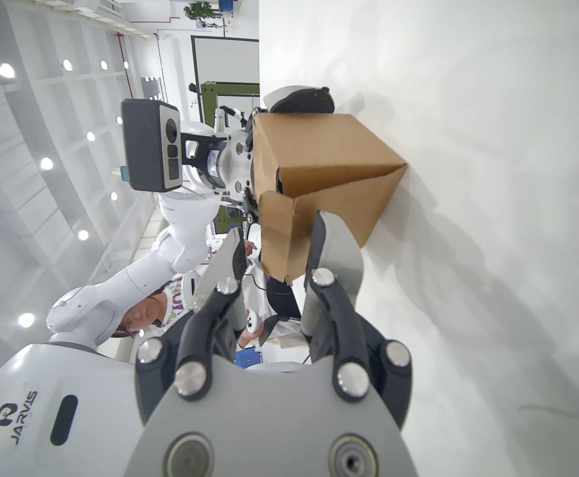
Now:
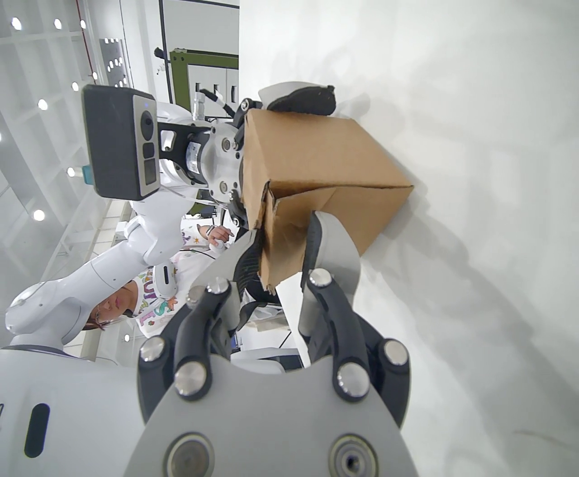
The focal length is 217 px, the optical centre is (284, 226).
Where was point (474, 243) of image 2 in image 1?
[462, 209]
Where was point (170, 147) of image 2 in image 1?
[194, 155]
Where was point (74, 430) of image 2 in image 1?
[97, 425]
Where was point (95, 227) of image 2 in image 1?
[133, 247]
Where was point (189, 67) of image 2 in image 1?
[218, 97]
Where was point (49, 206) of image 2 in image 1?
[93, 227]
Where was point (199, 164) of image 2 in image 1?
[218, 168]
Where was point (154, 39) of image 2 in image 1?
[188, 75]
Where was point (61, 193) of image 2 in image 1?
[105, 215]
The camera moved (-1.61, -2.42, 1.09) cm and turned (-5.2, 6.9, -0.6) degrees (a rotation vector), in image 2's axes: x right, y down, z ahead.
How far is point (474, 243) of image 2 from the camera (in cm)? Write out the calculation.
Match in image 1: (462, 209)
Lens distortion: too large to triangulate
Depth ≈ 9.4 cm
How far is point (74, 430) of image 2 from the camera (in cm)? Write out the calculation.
Match in image 1: (97, 425)
Lens distortion: too large to triangulate
Depth ≈ 27.2 cm
